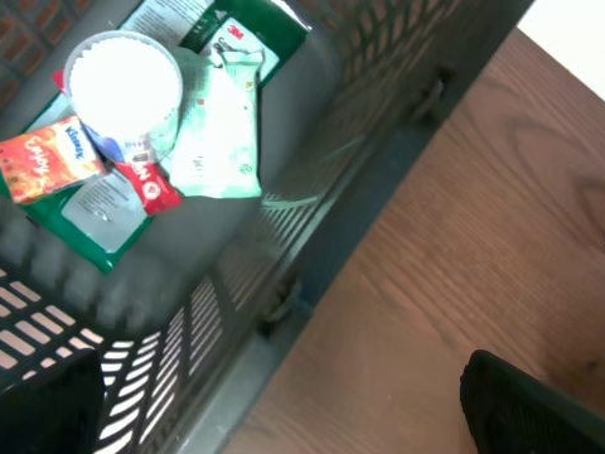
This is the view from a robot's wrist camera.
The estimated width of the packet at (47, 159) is 7 centimeters.
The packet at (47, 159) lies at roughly 34 centimeters from the camera.
